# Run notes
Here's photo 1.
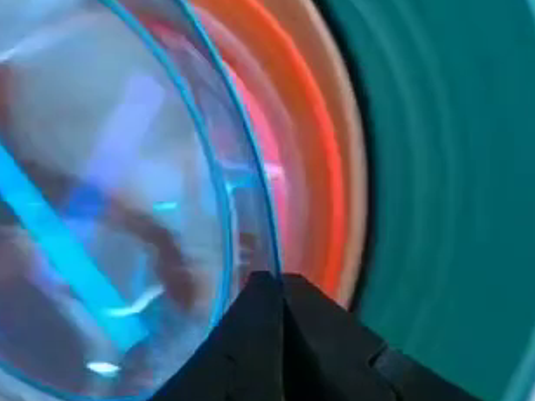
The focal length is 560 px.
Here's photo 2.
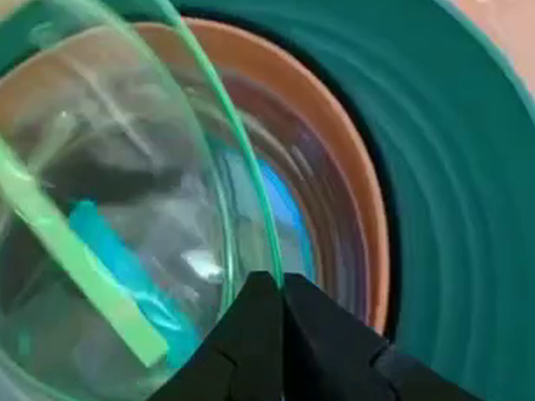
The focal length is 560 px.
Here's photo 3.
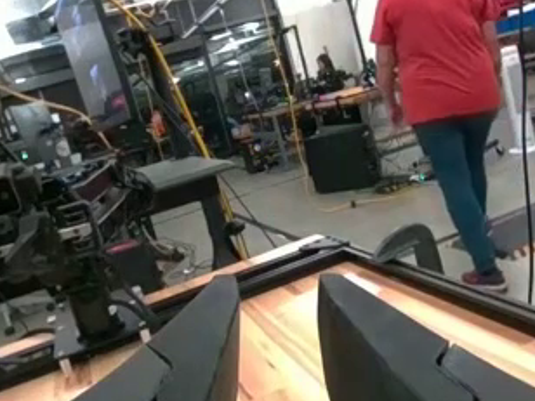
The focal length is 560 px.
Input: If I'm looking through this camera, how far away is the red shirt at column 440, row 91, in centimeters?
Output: approximately 235.2 cm
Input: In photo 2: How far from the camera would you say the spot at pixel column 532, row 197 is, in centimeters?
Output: approximately 14.9 cm
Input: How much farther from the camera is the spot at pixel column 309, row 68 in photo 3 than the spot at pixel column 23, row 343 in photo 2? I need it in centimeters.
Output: 531.9 cm
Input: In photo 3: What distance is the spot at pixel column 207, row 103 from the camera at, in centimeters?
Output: approximately 555.1 cm
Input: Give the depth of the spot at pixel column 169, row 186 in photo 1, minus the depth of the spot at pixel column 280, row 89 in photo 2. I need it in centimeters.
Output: -2.6 cm
